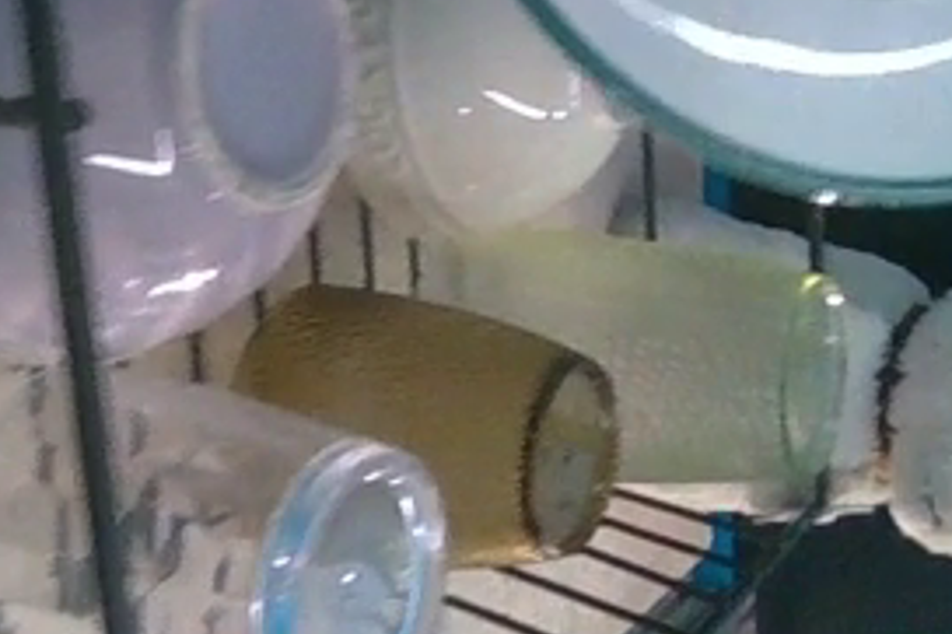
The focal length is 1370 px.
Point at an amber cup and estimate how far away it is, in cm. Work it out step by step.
Pixel: (435, 425)
Endpoints: (246, 350), (610, 496)
Size in the image = √((610 - 246)² + (496 - 350)²) = 392 px
Real size ≈ 9.7 cm
Depth = focal length × real size / size in the image = 1370 × 9.7 / 392 = 33.9 cm
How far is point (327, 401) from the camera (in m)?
0.33
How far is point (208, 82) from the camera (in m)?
0.23
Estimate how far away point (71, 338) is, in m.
0.17
